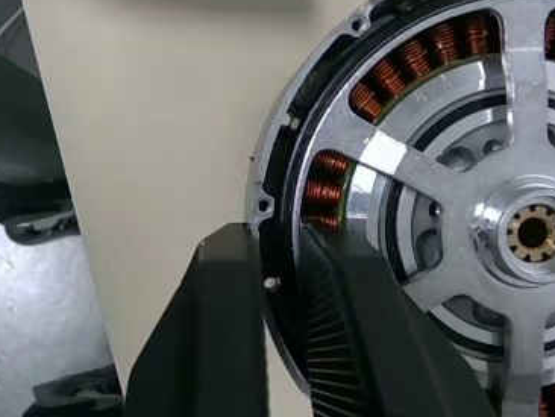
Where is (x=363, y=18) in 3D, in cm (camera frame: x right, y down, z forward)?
(1.4, -3.0, 9.7)

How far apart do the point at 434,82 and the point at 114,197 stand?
7.6cm

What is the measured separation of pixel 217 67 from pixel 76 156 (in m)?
0.039

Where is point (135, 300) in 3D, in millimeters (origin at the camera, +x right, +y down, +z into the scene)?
(-32, 21, 136)

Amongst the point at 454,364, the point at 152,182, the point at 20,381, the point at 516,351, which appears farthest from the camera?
the point at 20,381

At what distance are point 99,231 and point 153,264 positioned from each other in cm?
1.5

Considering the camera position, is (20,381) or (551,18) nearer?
(551,18)

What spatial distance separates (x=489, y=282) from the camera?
0.319 ft

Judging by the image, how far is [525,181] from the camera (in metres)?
0.095

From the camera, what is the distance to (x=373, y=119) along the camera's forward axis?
0.327 ft

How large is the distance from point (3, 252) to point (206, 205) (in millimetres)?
705

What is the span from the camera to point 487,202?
0.314 ft

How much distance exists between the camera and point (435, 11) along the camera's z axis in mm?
96

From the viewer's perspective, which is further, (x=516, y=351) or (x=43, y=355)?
(x=43, y=355)

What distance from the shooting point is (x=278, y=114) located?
9.7 cm

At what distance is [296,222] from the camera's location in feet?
0.327

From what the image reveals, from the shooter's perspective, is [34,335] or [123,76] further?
[34,335]

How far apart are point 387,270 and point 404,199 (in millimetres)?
25

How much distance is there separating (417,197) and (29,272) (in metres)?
0.745

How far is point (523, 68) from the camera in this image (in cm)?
9.6

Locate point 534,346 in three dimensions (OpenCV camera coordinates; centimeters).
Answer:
(3.9, 2.1, 9.8)

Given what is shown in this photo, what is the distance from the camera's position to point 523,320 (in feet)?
0.319

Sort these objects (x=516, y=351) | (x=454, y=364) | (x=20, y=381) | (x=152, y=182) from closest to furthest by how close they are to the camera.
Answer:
(x=454, y=364) → (x=516, y=351) → (x=152, y=182) → (x=20, y=381)
